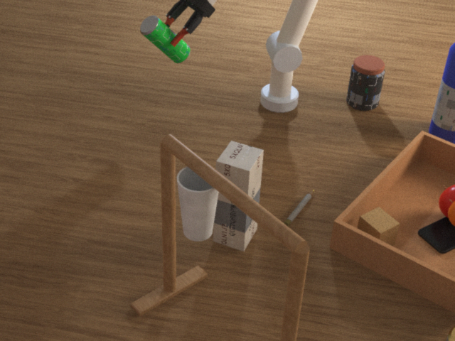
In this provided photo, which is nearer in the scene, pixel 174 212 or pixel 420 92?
pixel 174 212

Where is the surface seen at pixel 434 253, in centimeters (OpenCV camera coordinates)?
(42.4, 17.0, 154.3)

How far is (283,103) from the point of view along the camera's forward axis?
1.900m

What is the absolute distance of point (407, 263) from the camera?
1437 mm

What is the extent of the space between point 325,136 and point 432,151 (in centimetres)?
25.8

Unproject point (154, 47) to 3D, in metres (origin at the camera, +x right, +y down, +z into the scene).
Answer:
(-0.208, -0.351, 2.152)

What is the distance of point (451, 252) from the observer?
5.074 ft

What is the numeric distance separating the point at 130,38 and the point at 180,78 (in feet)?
0.848

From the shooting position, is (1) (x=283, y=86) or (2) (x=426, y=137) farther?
(1) (x=283, y=86)

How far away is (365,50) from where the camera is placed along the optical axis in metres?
2.187

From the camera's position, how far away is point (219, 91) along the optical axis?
1.986 meters

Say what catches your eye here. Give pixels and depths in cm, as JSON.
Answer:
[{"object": "box", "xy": [248, 179], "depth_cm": 141.0}, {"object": "cup", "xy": [196, 204], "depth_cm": 114.9}]

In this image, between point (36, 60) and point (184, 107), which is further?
point (36, 60)

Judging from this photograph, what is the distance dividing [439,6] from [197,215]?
157.7 cm

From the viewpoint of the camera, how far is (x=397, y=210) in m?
1.641

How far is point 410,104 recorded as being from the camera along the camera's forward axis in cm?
197.3

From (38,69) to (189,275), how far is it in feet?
2.853

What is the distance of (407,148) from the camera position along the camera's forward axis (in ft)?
5.568
